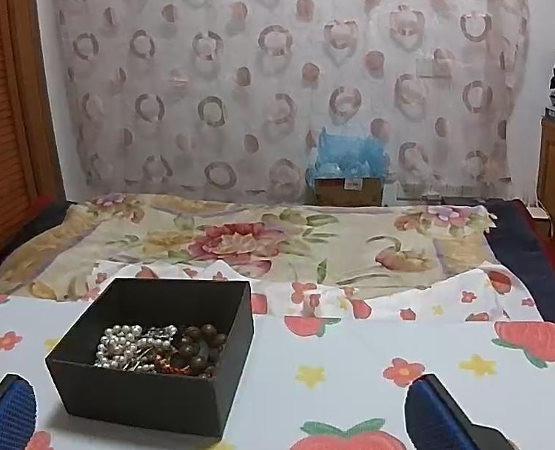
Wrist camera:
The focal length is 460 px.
the spot at 172,119 observed depth: 218.7 cm
the spot at 177,272 z-depth: 106.8 cm
shallower of the spot at 297,47 and the spot at 205,350: the spot at 205,350
